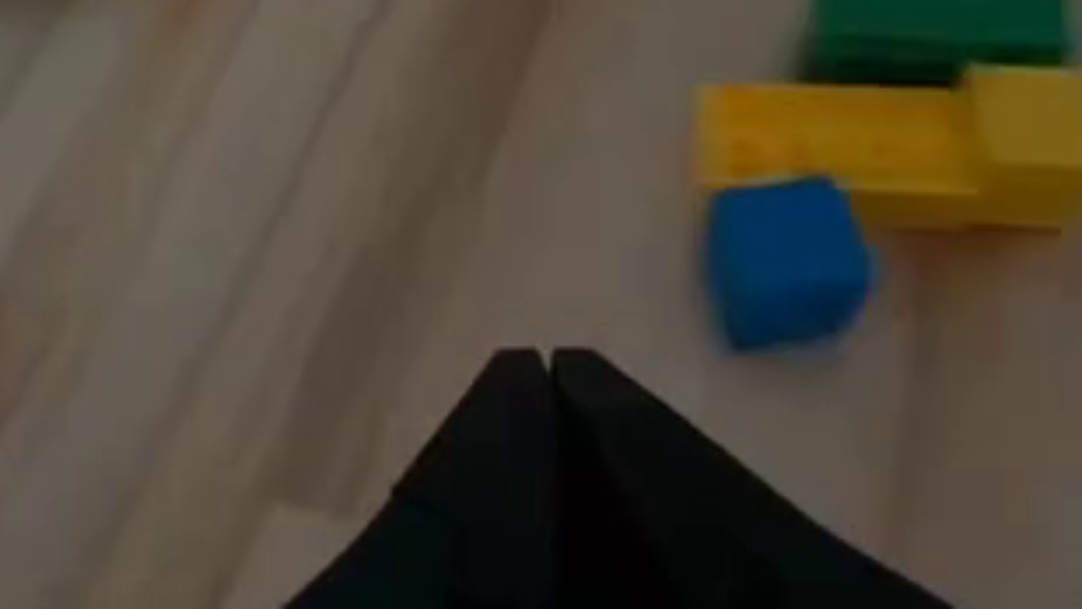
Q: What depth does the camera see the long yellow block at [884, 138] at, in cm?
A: 28.0cm
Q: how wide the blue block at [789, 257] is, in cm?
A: 3.6cm
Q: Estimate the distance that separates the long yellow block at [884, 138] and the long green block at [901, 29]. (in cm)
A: 2.8cm
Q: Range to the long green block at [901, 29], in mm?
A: 284mm
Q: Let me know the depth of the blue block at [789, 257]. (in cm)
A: 25.6cm
